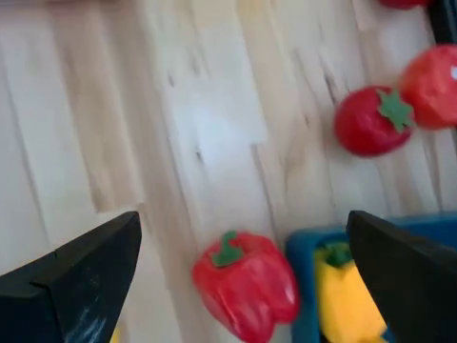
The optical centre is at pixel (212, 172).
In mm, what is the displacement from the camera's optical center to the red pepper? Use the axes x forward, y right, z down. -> [231, 21, 81]
